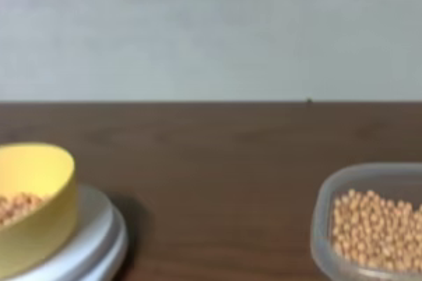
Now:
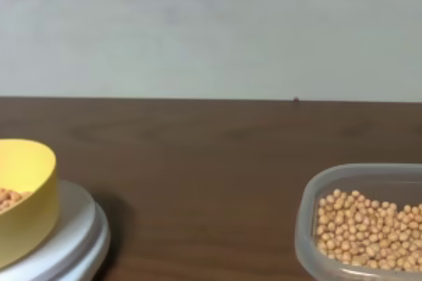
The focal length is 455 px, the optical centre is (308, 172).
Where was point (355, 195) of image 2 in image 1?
[370, 195]
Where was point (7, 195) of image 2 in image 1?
[28, 198]
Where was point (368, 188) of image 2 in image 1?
[383, 187]
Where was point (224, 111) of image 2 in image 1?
[238, 112]
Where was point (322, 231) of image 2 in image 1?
[337, 232]
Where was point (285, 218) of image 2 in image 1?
[300, 219]
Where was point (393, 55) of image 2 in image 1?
[406, 54]
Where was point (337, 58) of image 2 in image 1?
[350, 57]
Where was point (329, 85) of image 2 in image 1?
[342, 86]
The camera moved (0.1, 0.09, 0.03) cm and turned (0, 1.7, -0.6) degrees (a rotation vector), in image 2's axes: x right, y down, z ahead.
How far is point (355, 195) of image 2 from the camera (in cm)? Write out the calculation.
In image 1: (370, 195)
Lens distortion: small
With the camera's turn undone = (370, 195) rotated by (0, -1.7, 0.6) degrees = (356, 195)
Shift in x = 356 − 355 = 1 px, too small to triangulate
Depth by eye ≈ 32.6 cm
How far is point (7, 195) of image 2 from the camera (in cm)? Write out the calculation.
In image 1: (28, 198)
Lens distortion: small
With the camera's turn undone = (28, 198) rotated by (0, -1.7, 0.6) degrees = (9, 195)
Shift in x = 9 − 7 = 2 px, too small to triangulate
Depth by eye ≈ 34.0 cm
